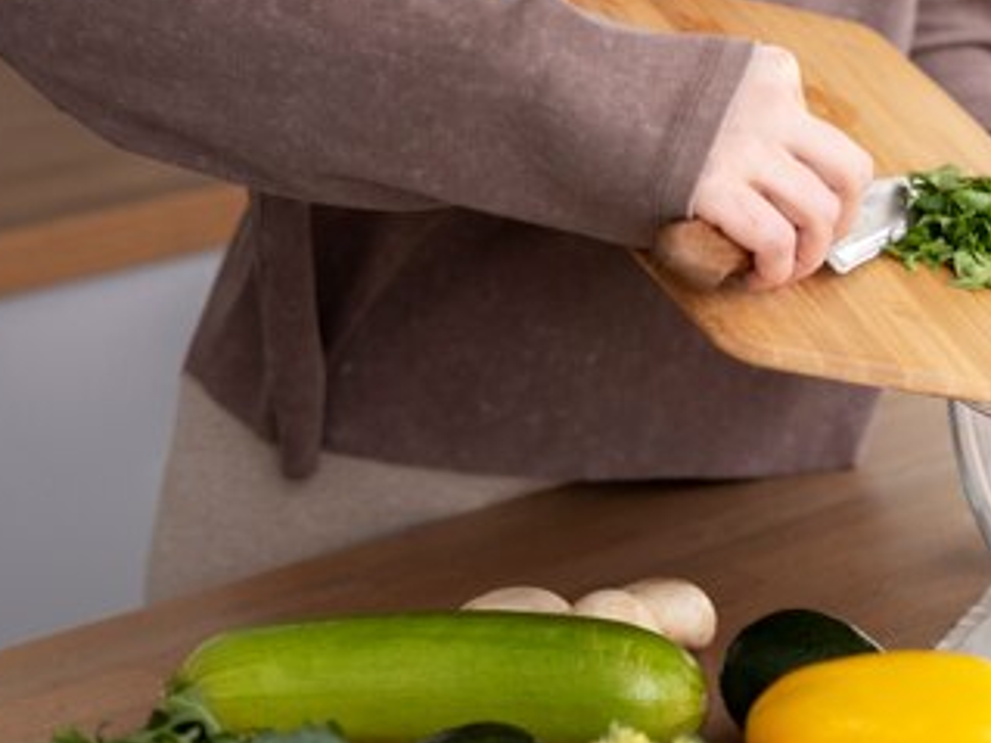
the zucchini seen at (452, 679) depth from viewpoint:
1607 millimeters
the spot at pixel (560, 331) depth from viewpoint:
1967 millimeters
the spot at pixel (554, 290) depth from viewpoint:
1966 millimeters
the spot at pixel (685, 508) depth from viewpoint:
1947 millimeters
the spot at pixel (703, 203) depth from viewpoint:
1621 millimeters
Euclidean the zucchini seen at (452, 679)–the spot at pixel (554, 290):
391 millimeters
